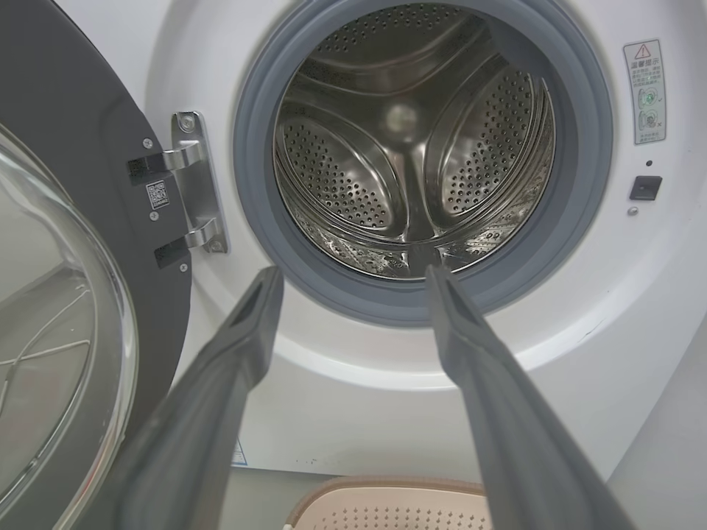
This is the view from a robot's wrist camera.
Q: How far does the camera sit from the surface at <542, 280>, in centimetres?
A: 37.0 centimetres.
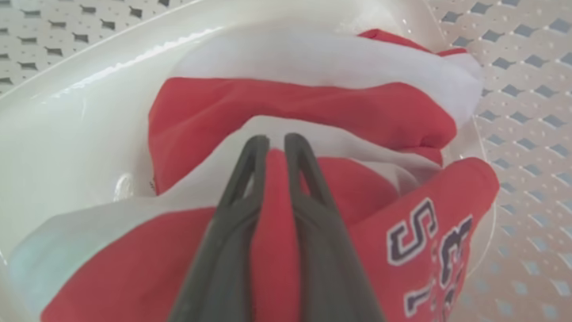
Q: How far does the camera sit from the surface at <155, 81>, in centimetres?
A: 18.8 centimetres.
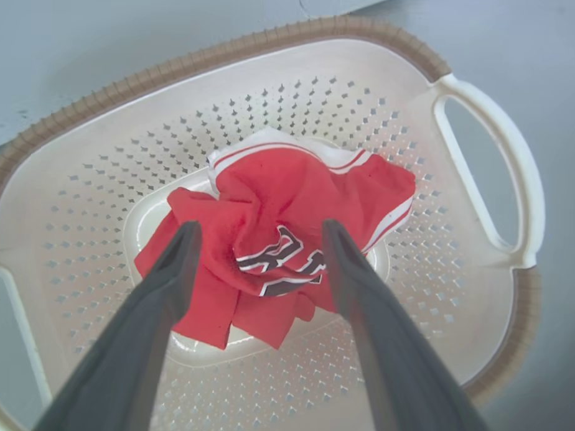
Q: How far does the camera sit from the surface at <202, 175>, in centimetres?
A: 30.7 centimetres.
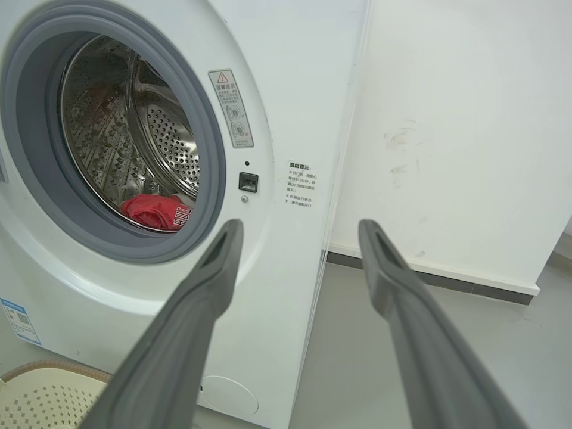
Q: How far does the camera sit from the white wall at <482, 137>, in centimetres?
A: 77.8 centimetres.
